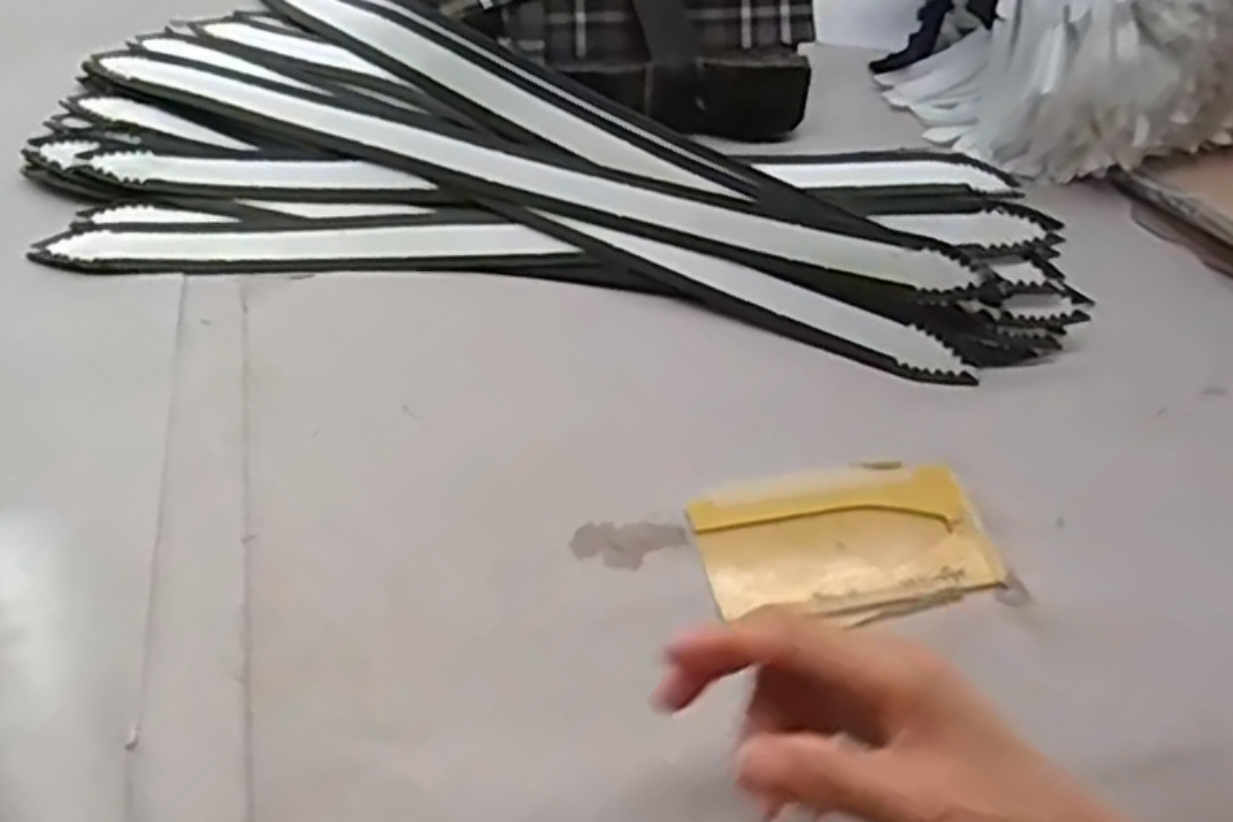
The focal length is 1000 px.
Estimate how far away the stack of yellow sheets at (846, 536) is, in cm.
47.5
